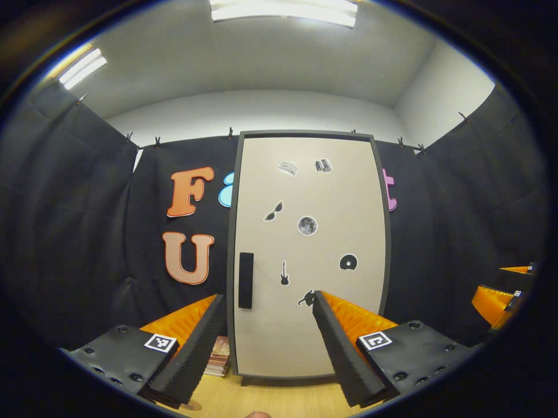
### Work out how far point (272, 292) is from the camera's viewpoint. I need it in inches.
around 15.1 in

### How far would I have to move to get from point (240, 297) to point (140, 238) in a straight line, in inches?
around 34.7 in

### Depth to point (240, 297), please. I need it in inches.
around 14.0 in

